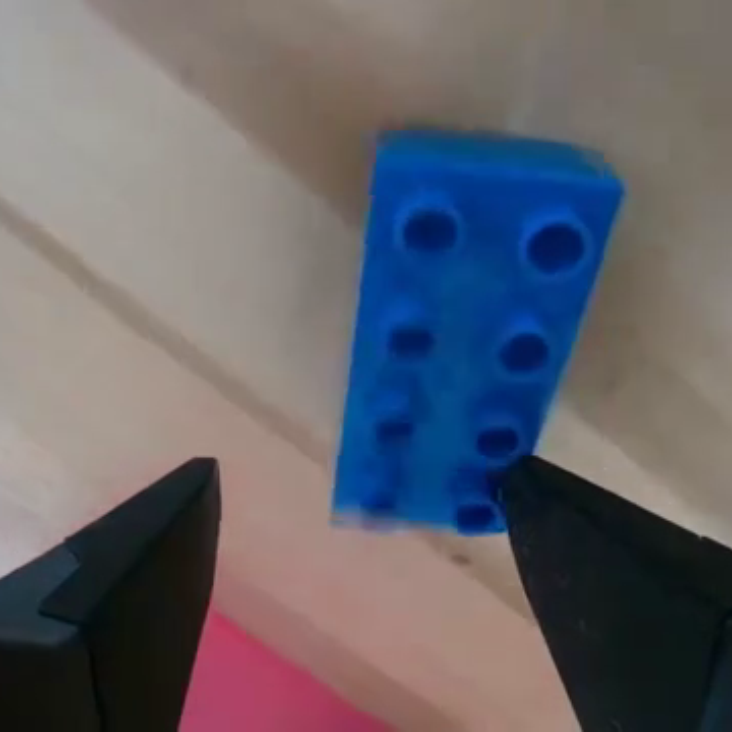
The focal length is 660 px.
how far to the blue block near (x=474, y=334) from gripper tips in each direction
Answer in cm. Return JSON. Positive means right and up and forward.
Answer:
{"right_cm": 1.3, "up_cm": 2.7, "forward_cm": -0.3}
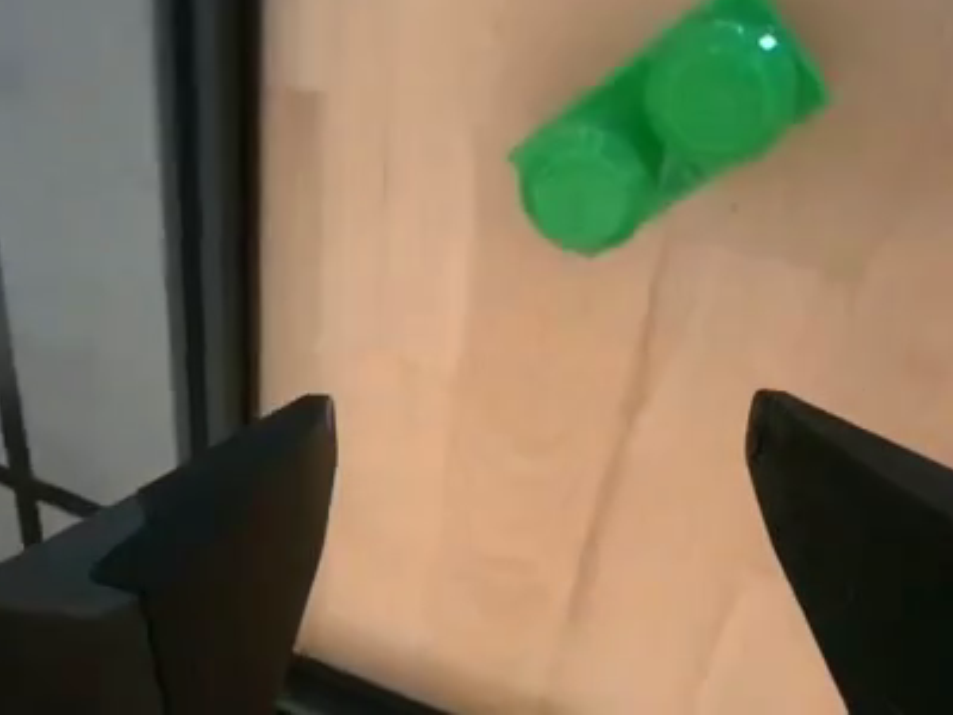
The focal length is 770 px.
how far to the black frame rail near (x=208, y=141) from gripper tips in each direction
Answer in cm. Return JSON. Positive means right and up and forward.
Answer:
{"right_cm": -8.2, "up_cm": 2.4, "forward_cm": 10.2}
